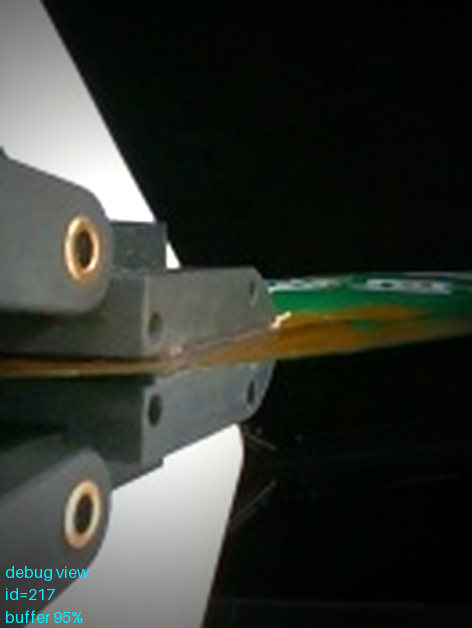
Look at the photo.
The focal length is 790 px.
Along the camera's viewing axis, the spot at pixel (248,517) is 160 centimetres out.
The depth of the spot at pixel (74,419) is 8 centimetres.
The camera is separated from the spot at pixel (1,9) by 46 centimetres.
